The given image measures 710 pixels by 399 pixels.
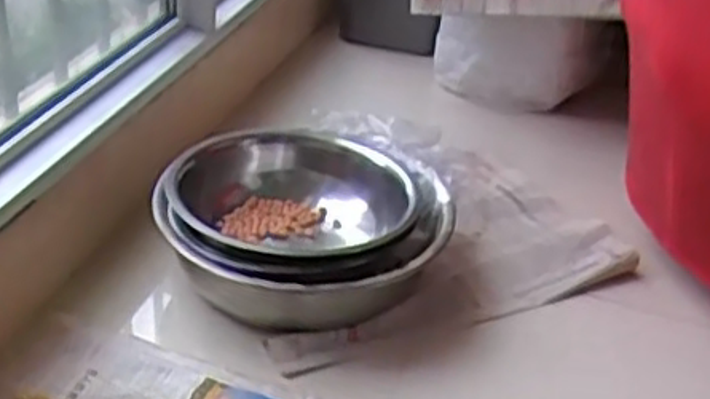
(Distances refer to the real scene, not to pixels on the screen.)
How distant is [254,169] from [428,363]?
36.4cm

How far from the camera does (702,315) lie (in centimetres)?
127.7

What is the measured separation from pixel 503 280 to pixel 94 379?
1.841 feet

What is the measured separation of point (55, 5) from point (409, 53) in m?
0.834

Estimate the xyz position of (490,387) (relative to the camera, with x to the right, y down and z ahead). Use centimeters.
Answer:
(16.1, 22.3, 112.2)

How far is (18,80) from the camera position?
126.2 cm

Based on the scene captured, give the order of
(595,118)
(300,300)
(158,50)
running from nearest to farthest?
1. (300,300)
2. (158,50)
3. (595,118)

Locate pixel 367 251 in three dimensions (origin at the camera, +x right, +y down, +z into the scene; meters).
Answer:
(0.015, 0.061, 1.112)

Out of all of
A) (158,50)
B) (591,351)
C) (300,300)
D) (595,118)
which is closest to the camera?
(300,300)

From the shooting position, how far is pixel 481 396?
3.616 feet

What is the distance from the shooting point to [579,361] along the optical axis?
1.188 meters

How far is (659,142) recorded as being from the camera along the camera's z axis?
125.7cm

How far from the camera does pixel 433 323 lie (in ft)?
3.912

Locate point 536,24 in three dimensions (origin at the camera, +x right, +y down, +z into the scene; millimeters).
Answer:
(316, -304, 1665)

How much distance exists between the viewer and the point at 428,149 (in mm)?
1385

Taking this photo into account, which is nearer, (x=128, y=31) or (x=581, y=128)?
(x=128, y=31)

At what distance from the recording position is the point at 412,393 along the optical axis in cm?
108.2

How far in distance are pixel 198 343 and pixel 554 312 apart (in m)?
0.469

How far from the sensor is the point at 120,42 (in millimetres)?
1425

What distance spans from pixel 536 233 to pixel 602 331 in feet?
0.660

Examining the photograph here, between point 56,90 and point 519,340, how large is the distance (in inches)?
28.53

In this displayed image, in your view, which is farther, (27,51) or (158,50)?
(158,50)

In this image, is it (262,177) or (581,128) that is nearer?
(262,177)
